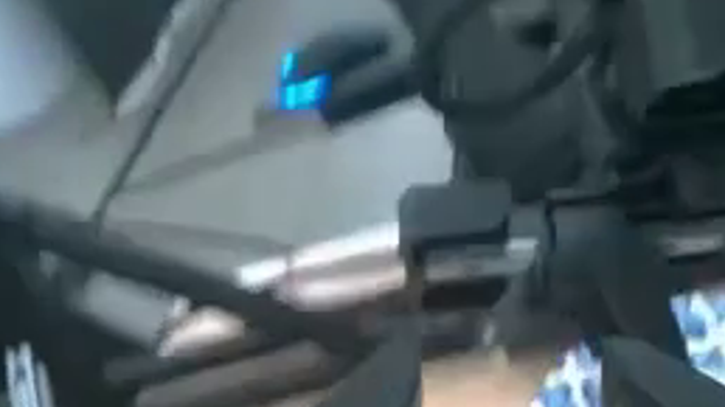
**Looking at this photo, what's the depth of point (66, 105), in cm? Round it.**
The depth is 437 centimeters.

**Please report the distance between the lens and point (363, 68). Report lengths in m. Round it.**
Somewhere near 0.89 meters.

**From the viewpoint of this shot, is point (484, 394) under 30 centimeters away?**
no

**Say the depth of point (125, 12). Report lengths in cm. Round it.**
Looks like 417 centimeters.

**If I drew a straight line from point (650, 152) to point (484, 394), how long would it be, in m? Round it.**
They're about 0.34 meters apart.

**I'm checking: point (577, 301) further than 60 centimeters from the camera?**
no

